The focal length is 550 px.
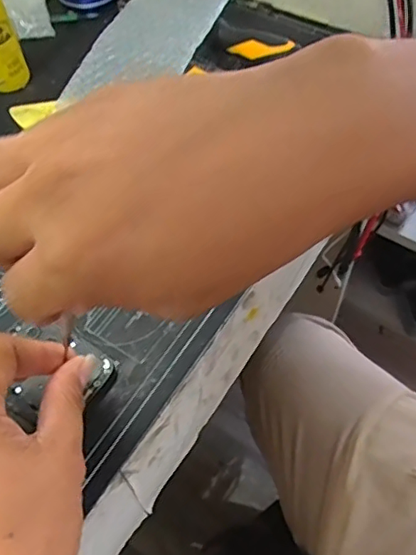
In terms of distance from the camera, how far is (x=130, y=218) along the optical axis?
0.16 m

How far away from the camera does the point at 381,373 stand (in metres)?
0.59

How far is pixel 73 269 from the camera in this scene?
0.554ft

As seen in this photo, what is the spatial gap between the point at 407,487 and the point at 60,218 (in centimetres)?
41.8

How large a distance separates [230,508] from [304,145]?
0.98 metres

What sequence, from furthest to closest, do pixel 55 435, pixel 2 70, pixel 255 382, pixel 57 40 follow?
pixel 255 382
pixel 57 40
pixel 2 70
pixel 55 435

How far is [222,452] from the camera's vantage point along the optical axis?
1.06 m

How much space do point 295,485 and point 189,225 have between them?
0.44 metres

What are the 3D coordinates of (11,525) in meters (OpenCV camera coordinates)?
(-0.075, 0.094, 0.212)

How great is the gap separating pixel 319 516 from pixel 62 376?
341 millimetres

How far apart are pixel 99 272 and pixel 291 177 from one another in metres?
0.07

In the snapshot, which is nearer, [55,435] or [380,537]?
[55,435]

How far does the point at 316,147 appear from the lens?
16.8cm

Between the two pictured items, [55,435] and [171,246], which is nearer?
[171,246]

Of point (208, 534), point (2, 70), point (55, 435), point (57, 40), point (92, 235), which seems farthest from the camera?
point (208, 534)

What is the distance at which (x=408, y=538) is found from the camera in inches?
17.77

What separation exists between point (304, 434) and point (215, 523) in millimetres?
568

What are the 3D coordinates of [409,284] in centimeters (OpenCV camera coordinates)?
(41.0, 1.5, 110.9)

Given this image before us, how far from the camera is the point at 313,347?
1.941 ft

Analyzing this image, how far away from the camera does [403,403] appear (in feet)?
1.73

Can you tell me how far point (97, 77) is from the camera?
1.441 ft

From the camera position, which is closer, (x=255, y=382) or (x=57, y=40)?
(x=57, y=40)

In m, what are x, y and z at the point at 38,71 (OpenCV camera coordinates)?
(-0.145, -0.177, 0.470)
